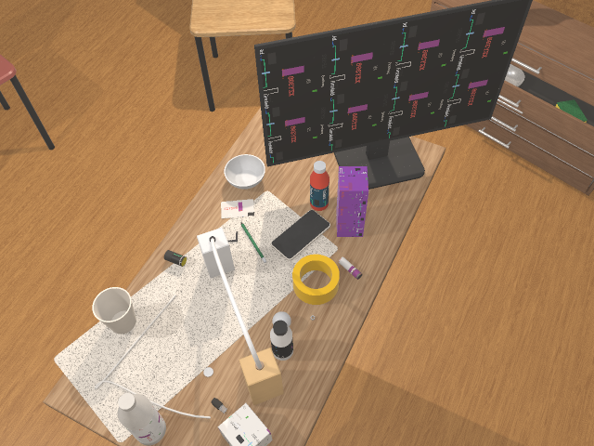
Q: Out of the bowl seen at (244, 171) and pixel (363, 46), which is closer in?
A: pixel (363, 46)
Q: What's the distance from my viewpoint to the bottle seen at (141, 418), in metres?
A: roughly 1.10 metres
Q: How far is pixel (533, 6) from me, looking through this camera, in metres?
A: roughly 2.33 metres
Q: How far from the camera would you say pixel (226, 176) is, in metres?
A: roughly 1.57 metres
